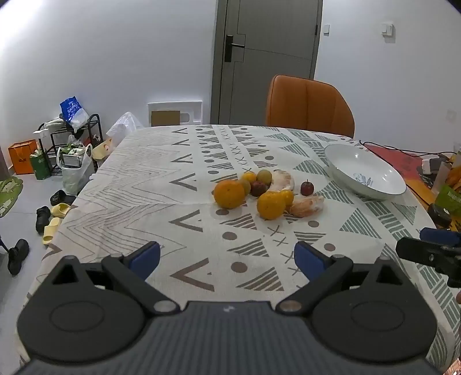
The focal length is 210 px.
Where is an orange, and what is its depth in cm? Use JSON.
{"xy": [229, 191], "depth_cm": 29.0}
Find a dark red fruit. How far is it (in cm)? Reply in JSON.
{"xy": [306, 186], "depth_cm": 34.2}
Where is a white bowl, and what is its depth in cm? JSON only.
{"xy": [360, 170], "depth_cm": 43.6}
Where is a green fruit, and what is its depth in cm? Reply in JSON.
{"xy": [264, 176], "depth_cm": 35.3}
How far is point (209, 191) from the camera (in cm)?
33.5
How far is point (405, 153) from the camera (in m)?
0.66
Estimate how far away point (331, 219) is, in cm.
30.1
